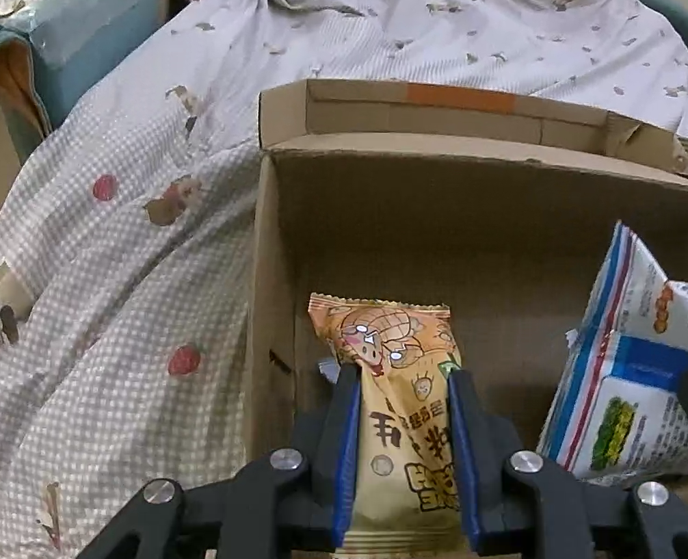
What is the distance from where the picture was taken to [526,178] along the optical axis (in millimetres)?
190

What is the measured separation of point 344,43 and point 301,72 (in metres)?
0.110

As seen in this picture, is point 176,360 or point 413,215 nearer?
point 413,215

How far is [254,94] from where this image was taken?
1.626 ft

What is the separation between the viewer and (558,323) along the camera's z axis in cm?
25.9

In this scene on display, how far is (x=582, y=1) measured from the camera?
2.726 ft

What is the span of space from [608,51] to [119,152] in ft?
2.967

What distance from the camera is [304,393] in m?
0.244

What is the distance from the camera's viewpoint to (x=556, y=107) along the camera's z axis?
0.331 m

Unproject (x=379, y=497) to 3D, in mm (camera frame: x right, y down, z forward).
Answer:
(7, 55, 96)

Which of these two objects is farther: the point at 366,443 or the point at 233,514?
the point at 366,443

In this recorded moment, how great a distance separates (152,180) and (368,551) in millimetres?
365

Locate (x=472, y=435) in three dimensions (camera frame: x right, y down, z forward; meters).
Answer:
(0.028, 0.035, 0.087)

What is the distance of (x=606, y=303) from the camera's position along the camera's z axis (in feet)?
0.450

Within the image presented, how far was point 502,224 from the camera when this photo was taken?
0.235m

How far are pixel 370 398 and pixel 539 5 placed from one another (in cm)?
121.8

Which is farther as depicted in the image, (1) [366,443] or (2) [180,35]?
(2) [180,35]

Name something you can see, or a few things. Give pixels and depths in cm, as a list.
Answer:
- checked bedsheet (94, 315): 27.6 cm
- orange-tan peanut snack packet (394, 383): 12.0 cm
- open cardboard box (265, 274): 17.7 cm
